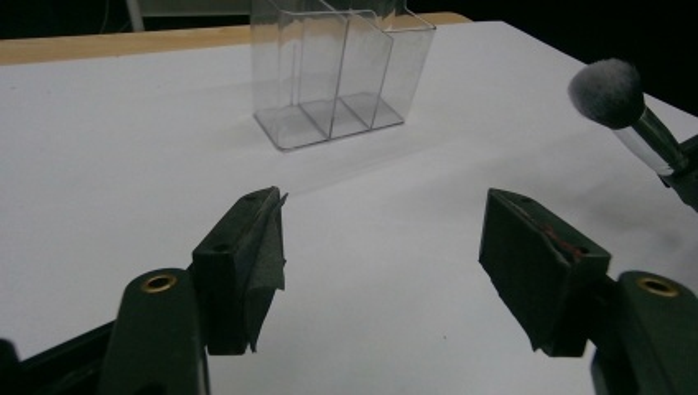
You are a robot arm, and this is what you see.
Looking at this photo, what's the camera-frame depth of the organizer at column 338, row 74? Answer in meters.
Somewhere near 0.248 m.

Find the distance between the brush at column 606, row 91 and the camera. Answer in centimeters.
18.3 cm, roughly.

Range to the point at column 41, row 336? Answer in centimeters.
15.5 cm, roughly.

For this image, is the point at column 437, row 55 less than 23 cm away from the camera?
No.

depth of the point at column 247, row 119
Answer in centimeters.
29.6 cm from the camera.

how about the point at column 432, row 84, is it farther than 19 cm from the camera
Yes.

